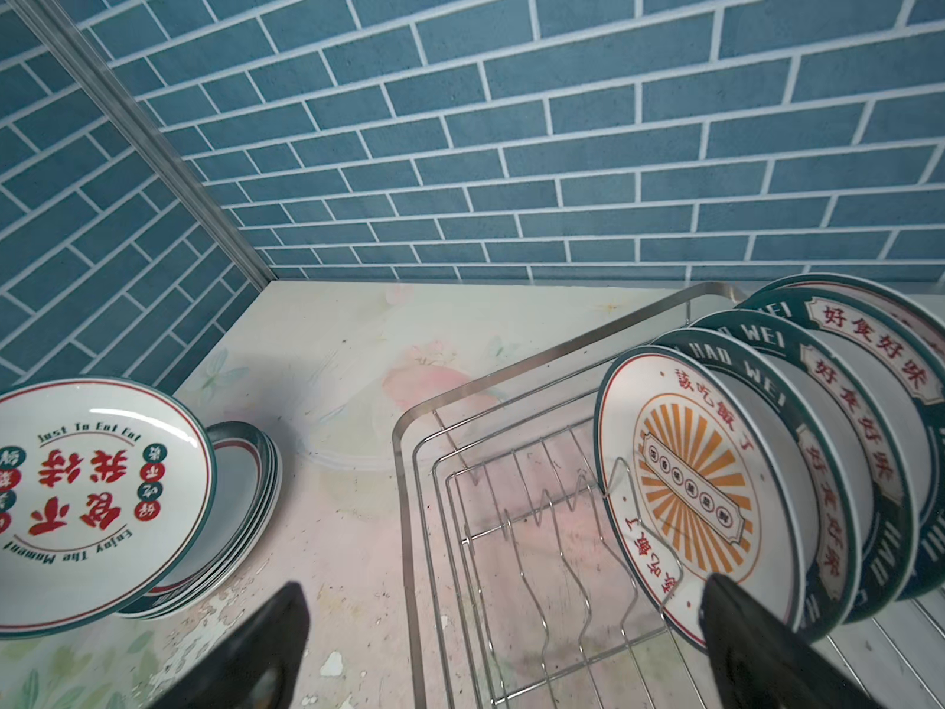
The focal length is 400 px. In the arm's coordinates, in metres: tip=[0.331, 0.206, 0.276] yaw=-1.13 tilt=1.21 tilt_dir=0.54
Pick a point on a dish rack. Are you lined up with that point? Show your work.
Dish rack: at (534, 624)
Spot straight below the gripper: (590, 702)
Gap right in the picture ≈ -0.037 m
Gap up in the picture ≈ 0.048 m
Picture right, in the arm's axes = (cos(yaw), sin(yaw)) = (cos(-1.13), sin(-1.13)) = (0.427, -0.904)
Picture up, in the arm's axes = (-sin(yaw), cos(yaw)) = (0.904, 0.427)
Move = gap right × picture right + gap up × picture up = -0.037 × (0.427, -0.904) + 0.048 × (0.904, 0.427) = (0.028, 0.054) m
Goal = tip + move = (0.331, 0.206) + (0.028, 0.054) = (0.359, 0.260) m
Length of the move = √(0.028² + 0.054²) = 0.061 m
Lined up (within 0.02 m)? 0.061 ≥ 0.02, so no
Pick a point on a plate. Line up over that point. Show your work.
Plate: at (46, 468)
Spot straight below the gripper: (590, 702)
Gap right in the picture ≈ -0.415 m
Gap up in the picture ≈ 0.145 m
Picture right, in the arm's axes = (cos(yaw), sin(yaw)) = (cos(-1.13), sin(-1.13)) = (0.427, -0.904)
Picture up, in the arm's axes = (-sin(yaw), cos(yaw)) = (0.904, 0.427)
Move = gap right × picture right + gap up × picture up = -0.415 × (0.427, -0.904) + 0.145 × (0.904, 0.427) = (-0.046, 0.437) m
Goal = tip + move = (0.331, 0.206) + (-0.046, 0.437) = (0.285, 0.643) m
Length of the move = √((-0.046)² + 0.437²) = 0.439 m
Already lined up (within 0.02 m)? 0.439 ≥ 0.02, so no
